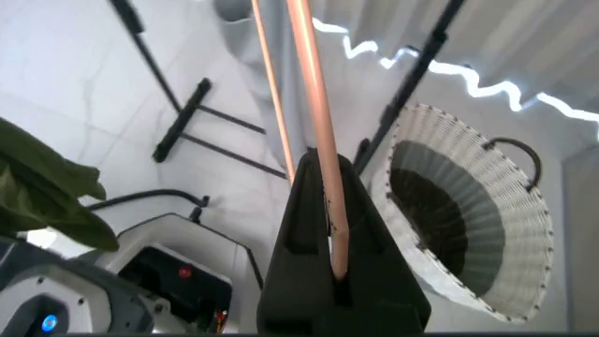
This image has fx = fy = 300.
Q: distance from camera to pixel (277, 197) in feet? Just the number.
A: 4
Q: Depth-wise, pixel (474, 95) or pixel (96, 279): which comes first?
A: pixel (96, 279)
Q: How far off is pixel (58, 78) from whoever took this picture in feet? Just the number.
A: 4
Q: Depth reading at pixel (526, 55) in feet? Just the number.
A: 4
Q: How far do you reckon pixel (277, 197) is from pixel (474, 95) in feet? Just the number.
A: 3
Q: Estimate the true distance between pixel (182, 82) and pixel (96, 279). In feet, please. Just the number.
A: 4
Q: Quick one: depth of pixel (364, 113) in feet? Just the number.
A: 4
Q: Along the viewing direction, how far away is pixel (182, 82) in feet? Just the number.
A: 4
